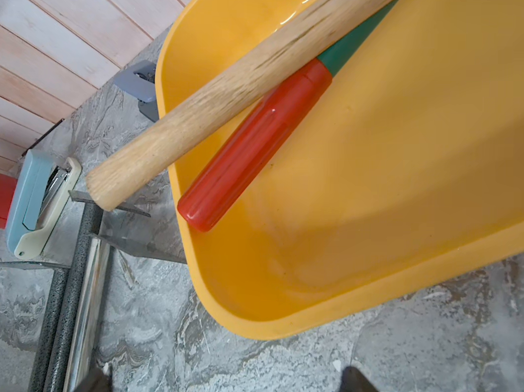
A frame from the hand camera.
the red grip at (x=247, y=148) major axis length: 11.1 cm
the red grip at (x=247, y=148) grasp width: 2.5 cm
